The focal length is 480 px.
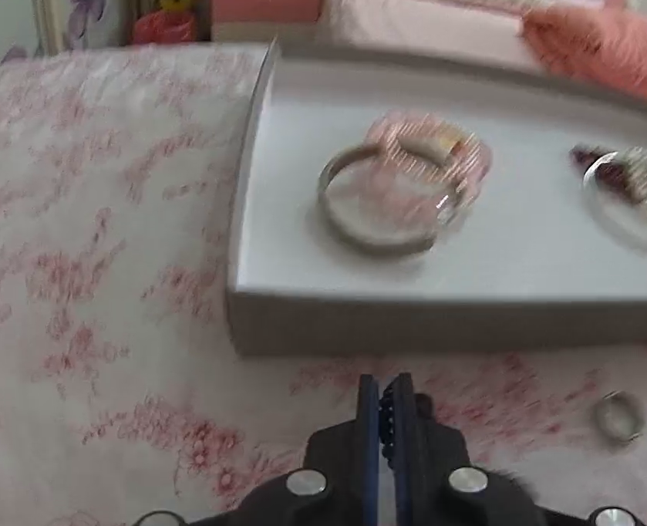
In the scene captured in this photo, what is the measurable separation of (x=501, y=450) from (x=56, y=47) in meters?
1.592

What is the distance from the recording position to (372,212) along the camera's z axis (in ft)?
0.710

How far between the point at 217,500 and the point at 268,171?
0.157 meters

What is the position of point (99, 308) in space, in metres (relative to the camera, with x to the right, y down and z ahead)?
(-0.089, 0.017, 0.172)

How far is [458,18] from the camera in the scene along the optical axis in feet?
4.549

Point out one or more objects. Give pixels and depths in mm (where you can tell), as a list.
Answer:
- grey tray (510,315): 148 mm
- silver ring (618,416)
- pink bead bracelet (433,141)

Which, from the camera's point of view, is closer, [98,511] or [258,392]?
[98,511]

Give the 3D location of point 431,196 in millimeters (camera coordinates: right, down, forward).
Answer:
(49, -31, 211)

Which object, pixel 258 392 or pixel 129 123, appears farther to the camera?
pixel 129 123

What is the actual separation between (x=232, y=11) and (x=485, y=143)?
1.741m

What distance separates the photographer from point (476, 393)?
0.158m

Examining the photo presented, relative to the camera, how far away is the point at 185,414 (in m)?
0.146

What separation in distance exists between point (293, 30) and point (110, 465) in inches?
74.41

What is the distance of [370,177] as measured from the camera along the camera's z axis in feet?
0.725

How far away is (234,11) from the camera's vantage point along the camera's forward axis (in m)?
1.671

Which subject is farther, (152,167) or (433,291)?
(152,167)

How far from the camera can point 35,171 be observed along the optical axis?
0.230 metres

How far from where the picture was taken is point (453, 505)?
67mm
